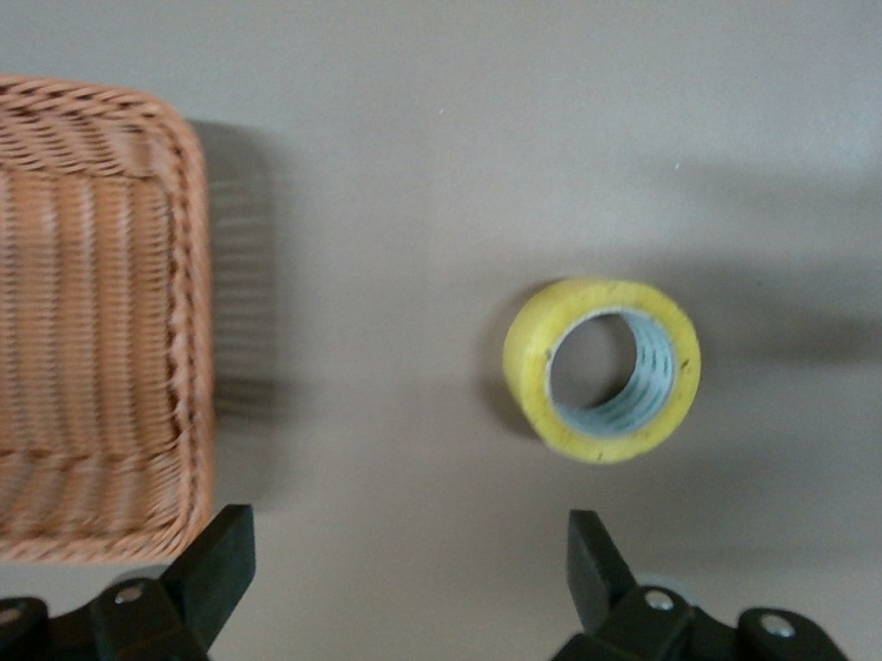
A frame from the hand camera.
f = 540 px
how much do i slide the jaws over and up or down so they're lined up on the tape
5.7 centimetres to the right and 3.5 centimetres up

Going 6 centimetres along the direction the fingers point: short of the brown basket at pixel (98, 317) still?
yes

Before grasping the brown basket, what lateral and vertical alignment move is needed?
19.9 centimetres to the left and 6.0 centimetres up

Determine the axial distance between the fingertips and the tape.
about 14.5 centimetres

